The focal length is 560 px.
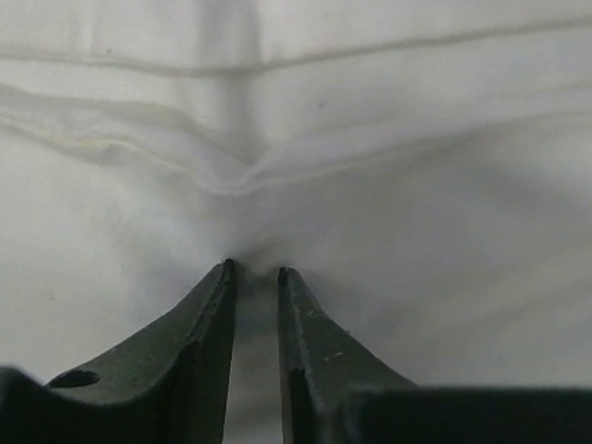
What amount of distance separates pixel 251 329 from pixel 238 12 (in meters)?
0.086

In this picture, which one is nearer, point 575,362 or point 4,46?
point 4,46

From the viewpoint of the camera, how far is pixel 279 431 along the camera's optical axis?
0.172m

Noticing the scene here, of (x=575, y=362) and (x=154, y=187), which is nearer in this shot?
(x=154, y=187)

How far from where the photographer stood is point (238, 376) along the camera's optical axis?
0.164m

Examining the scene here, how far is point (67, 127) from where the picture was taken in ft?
0.456

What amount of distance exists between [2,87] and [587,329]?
17.6 cm

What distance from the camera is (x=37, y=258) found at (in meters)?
0.148

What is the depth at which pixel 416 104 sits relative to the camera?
0.146 metres

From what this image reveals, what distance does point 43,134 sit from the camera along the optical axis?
139 millimetres

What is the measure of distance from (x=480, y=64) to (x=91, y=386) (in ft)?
0.398

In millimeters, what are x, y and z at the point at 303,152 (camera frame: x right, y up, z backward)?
(2, 18, -145)

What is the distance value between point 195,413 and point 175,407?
0.015 metres

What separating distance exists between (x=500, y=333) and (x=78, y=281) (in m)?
0.122

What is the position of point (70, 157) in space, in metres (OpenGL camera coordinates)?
(-0.058, 0.017, -0.142)

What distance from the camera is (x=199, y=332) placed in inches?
3.80

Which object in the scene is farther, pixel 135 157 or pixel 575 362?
pixel 575 362

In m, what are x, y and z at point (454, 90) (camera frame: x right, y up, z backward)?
(0.041, 0.034, -0.146)

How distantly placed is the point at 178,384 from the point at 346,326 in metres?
0.093

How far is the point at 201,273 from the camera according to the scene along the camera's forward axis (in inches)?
5.97

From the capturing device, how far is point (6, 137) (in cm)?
13.9
